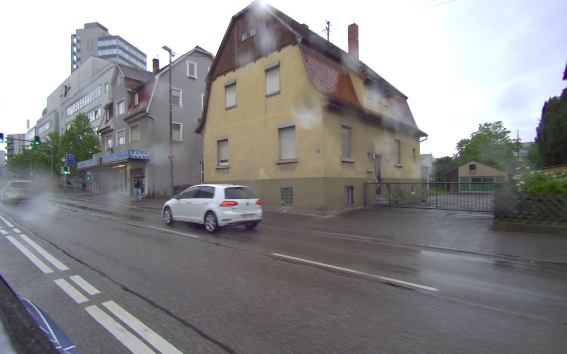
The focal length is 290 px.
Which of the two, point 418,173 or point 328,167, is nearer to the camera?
point 328,167

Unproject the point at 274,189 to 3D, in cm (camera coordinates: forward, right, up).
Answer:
(1381, -21, -61)

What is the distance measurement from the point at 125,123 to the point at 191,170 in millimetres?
7267

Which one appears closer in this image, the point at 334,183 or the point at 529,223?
the point at 529,223

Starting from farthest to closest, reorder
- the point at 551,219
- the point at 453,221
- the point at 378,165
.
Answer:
the point at 378,165
the point at 453,221
the point at 551,219

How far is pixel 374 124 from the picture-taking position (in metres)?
15.7

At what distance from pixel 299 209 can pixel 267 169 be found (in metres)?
2.69

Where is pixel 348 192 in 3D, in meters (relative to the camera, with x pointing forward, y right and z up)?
(13.83, 3.26, -0.74)

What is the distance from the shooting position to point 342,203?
42.5 feet

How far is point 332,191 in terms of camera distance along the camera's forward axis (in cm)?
1236

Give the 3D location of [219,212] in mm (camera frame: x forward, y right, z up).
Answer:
(8409, -1691, -1007)

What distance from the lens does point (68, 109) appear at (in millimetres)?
65957

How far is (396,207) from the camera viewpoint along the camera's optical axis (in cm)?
1331

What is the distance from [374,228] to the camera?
9.47 meters

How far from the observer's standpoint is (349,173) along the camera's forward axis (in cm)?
1359

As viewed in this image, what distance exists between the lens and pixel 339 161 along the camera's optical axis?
12981mm

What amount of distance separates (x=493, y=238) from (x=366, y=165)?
24.9 feet

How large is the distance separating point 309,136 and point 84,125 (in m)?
48.5

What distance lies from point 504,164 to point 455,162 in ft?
39.2

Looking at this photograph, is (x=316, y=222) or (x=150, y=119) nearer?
(x=316, y=222)

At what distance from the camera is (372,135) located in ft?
50.7

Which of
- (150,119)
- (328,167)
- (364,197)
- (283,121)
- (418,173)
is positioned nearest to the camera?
(328,167)

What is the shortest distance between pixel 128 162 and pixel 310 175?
53.7 ft
